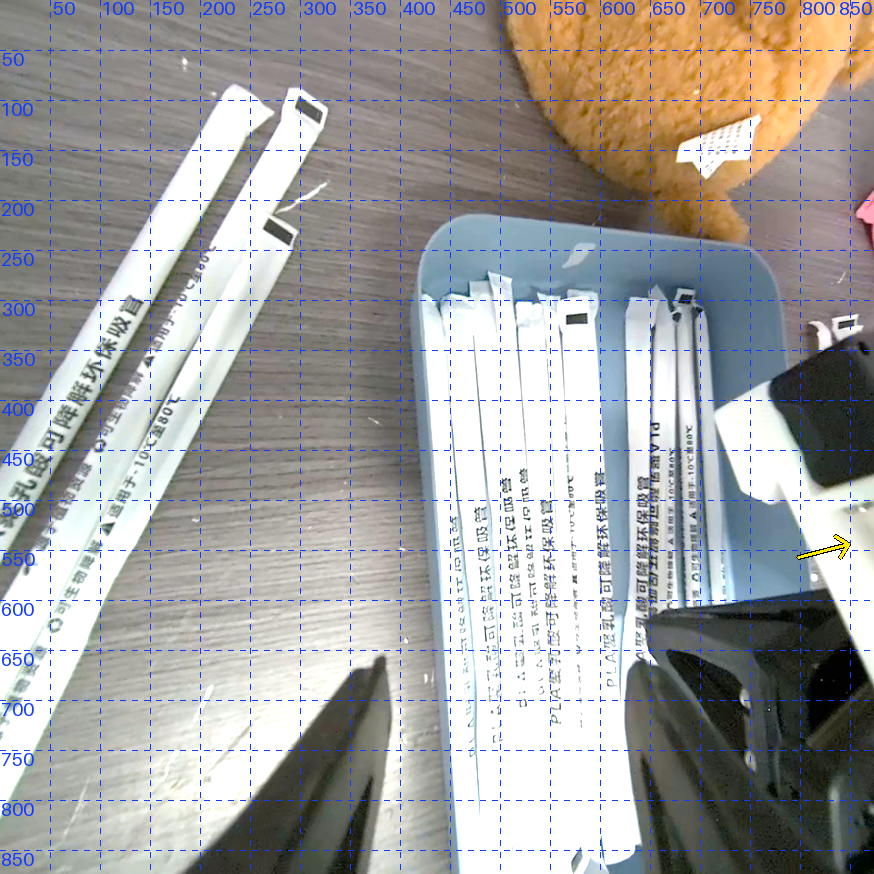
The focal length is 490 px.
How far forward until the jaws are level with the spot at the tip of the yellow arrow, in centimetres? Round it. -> about 3 cm
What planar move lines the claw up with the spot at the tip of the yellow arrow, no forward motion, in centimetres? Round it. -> 9 cm to the right, 1 cm up
